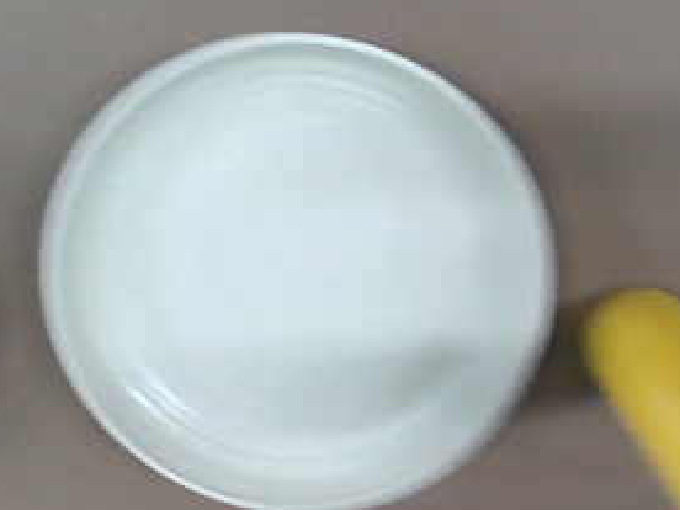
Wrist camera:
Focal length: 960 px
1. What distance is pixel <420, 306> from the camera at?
403 millimetres
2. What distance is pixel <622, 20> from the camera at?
377 millimetres
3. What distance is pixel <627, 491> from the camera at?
433 millimetres
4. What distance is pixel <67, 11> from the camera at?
375 millimetres
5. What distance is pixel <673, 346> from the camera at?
354 millimetres
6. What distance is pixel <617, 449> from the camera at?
427 millimetres
